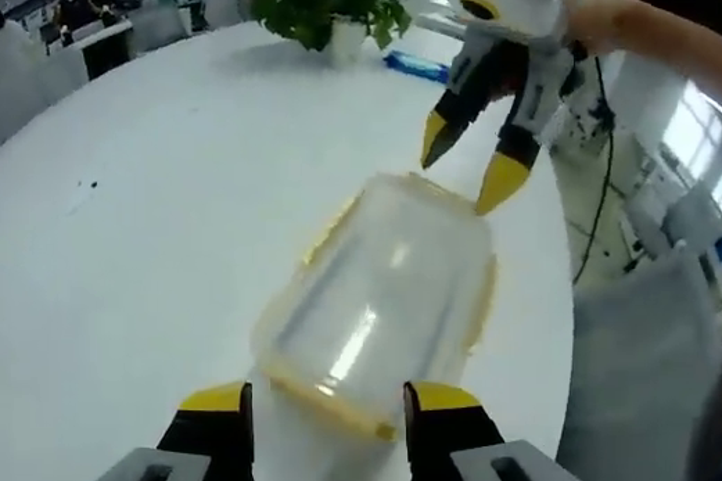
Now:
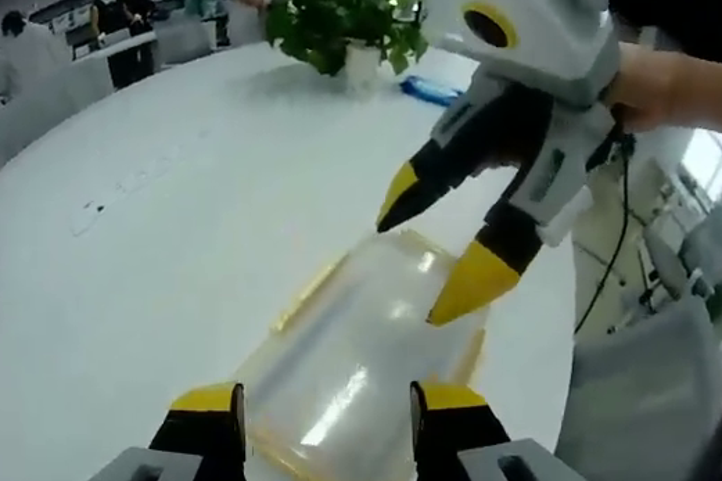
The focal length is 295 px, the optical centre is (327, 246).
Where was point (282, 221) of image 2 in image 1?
[285, 183]
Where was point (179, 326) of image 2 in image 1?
[191, 290]
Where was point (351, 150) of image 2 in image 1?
[344, 118]
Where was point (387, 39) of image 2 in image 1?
[371, 15]
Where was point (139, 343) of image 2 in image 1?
[149, 312]
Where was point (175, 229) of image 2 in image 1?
[176, 197]
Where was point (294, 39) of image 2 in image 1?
[278, 17]
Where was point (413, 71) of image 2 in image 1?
[396, 46]
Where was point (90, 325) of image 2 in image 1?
[94, 301]
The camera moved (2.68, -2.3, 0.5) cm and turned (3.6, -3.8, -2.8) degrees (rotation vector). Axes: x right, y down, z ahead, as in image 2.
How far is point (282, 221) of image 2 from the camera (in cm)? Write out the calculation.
In image 1: (285, 183)
Lens distortion: small
With the camera's turn undone = (285, 183) rotated by (-3.6, 3.8, 2.8) degrees = (308, 201)
Shift in x = 308 - 282 = 26 px
Pixels from centre = 308 - 327 = -19 px
Depth = (focal length × move right - pixels from centre × move ahead) / shift = (295 × 2.68 - (-19) × 0.5) / 26 = (790.6 - (-9.5)) / 26 = 800.1 / 26 = 30.8 cm
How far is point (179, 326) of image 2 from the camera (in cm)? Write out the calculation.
In image 1: (191, 290)
Lens distortion: too large to triangulate
Depth by eye ≈ 22.4 cm
